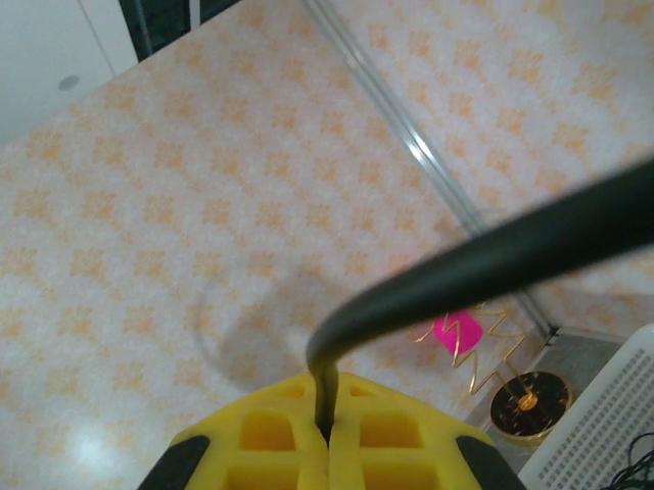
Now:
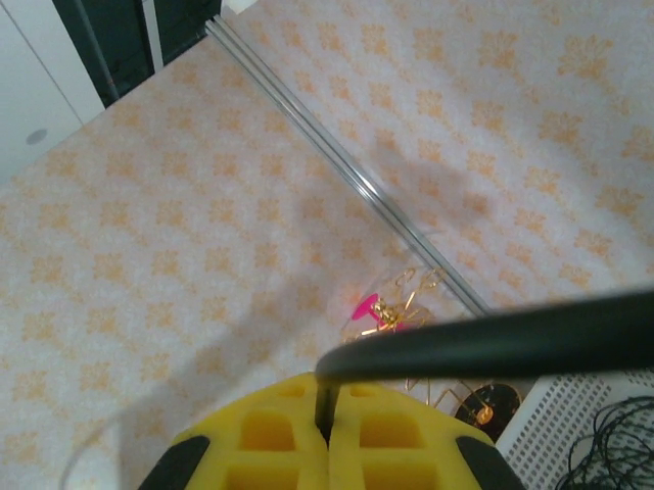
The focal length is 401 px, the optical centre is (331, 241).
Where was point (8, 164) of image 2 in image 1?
[39, 108]
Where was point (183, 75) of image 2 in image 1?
[250, 16]
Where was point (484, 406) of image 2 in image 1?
[528, 393]
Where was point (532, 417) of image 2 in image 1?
[594, 406]
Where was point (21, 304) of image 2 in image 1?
[72, 238]
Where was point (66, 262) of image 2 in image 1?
[118, 200]
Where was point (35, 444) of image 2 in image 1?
[77, 379]
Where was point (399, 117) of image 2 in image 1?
[483, 80]
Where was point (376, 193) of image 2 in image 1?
[435, 163]
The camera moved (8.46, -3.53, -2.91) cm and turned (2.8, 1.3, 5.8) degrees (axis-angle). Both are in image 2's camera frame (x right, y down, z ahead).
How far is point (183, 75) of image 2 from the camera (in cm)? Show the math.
In image 1: (250, 16)
Lens distortion: small
With the camera's turn undone = (250, 16) rotated by (-2.8, -1.3, -5.8) degrees = (222, 49)
Disparity in x = 222 - 183 = 39 px
Pixels from centre = 222 - 331 = -109 px
Depth = (focal length × move right - pixels from centre × move ahead) / disparity = (401 × 8.46 - (-109) × (-2.91)) / 39 = (3392.46 - 317.19) / 39 = 3075.27 / 39 = 78.9 cm
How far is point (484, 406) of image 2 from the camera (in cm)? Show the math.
In image 1: (528, 393)
Lens distortion: small
With the camera's turn undone = (528, 393) rotated by (-2.8, -1.3, -5.8) degrees = (536, 393)
Disparity in x = 536 - 484 = 52 px
Pixels from centre = 536 - 331 = 205 px
Depth = (focal length × move right - pixels from centre × move ahead) / disparity = (401 × 8.46 - 205 × (-2.91)) / 52 = (3392.46 - (-596.55)) / 52 = 3989.01 / 52 = 76.7 cm
